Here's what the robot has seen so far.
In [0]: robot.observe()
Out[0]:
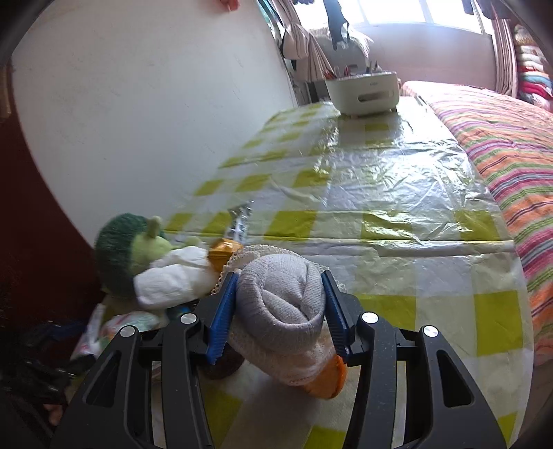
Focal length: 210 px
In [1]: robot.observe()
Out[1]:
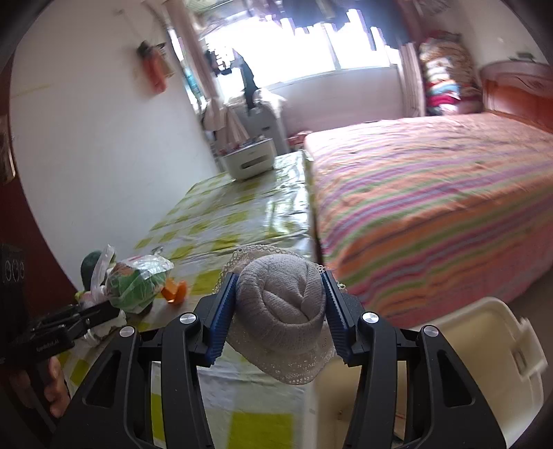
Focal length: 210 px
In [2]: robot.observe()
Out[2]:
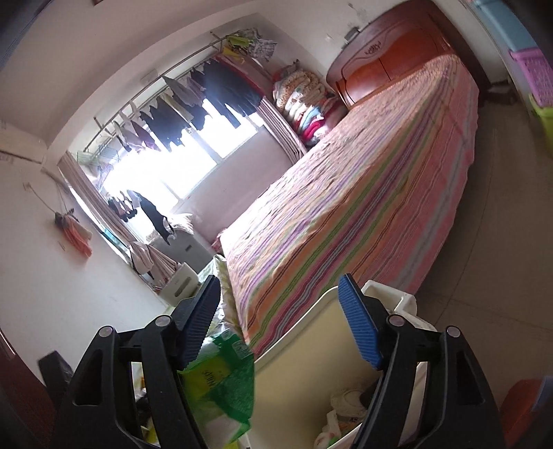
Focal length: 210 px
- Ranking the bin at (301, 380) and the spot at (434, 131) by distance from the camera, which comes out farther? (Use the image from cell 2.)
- The spot at (434, 131).
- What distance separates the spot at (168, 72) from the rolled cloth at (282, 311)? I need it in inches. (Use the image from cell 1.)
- ~59.1 inches.
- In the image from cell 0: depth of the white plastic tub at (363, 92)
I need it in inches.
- ~16.9 inches.
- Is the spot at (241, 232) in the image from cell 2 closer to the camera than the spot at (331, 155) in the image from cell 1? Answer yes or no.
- No.
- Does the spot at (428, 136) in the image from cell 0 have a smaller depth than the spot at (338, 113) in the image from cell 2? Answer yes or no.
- Yes.
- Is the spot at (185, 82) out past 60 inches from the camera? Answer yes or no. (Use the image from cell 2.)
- Yes.
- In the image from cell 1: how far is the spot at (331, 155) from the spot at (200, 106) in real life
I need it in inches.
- ~54.3 inches.
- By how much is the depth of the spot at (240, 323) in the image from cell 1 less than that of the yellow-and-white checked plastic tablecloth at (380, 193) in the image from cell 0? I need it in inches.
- 6.0 inches.
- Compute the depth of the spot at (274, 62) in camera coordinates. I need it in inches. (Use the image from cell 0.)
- ~42.5 inches.
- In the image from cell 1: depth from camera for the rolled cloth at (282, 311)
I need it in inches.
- ~3.5 inches.
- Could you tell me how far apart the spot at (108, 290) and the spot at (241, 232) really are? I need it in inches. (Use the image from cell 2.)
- ~40.2 inches.
